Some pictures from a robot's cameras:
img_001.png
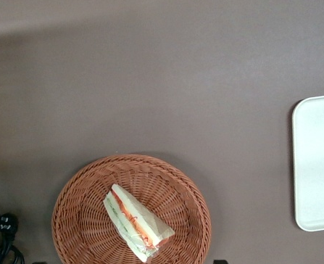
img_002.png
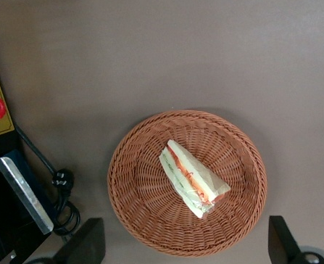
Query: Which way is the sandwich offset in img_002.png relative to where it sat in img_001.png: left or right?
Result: right
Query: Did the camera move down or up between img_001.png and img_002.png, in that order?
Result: down
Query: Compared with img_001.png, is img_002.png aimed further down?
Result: yes
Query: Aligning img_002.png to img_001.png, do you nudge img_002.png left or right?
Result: left
